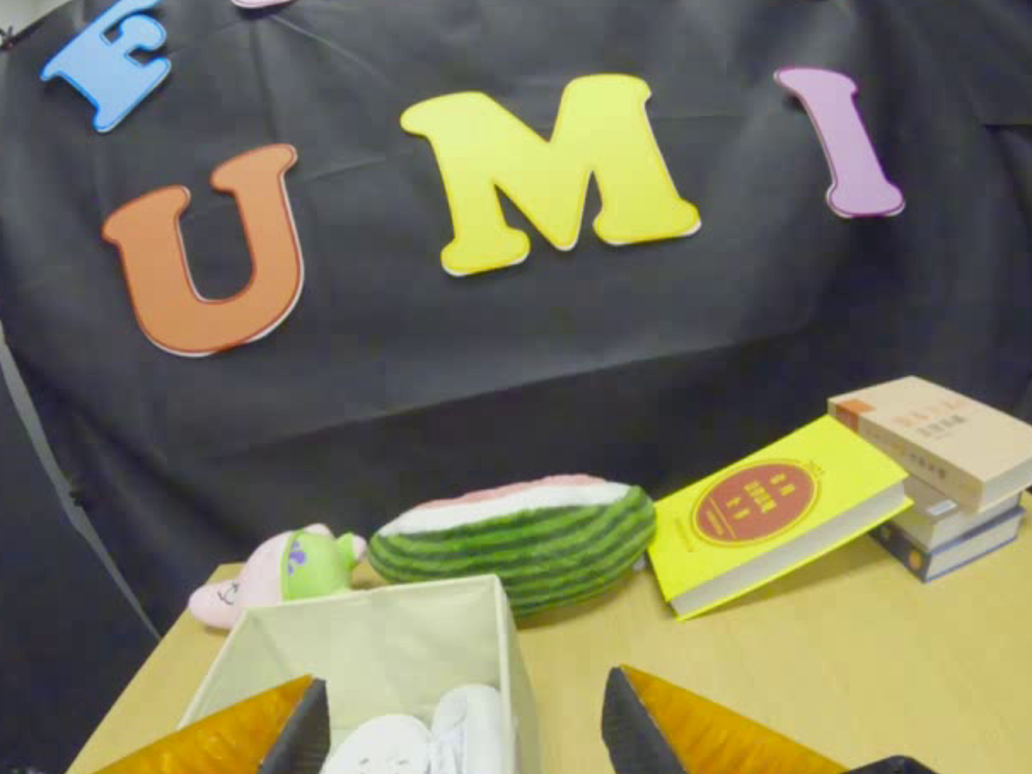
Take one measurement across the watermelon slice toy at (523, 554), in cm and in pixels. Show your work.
Physical span ≈ 27.5 cm
Edges: (387, 581), (653, 529)
Span in pixels = √((653 - 387)² + (581 - 529)²) = 271 px
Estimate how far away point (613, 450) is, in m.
0.756
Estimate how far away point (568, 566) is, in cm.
48.7
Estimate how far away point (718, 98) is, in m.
0.541
